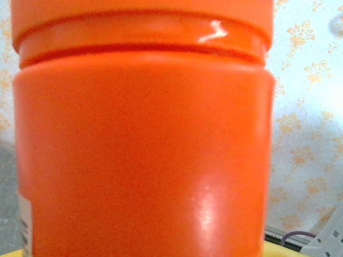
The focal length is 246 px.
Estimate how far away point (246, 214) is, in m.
0.052
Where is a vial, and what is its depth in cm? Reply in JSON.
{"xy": [143, 162], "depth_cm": 4.5}
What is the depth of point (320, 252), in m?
0.308
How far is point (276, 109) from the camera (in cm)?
57.1
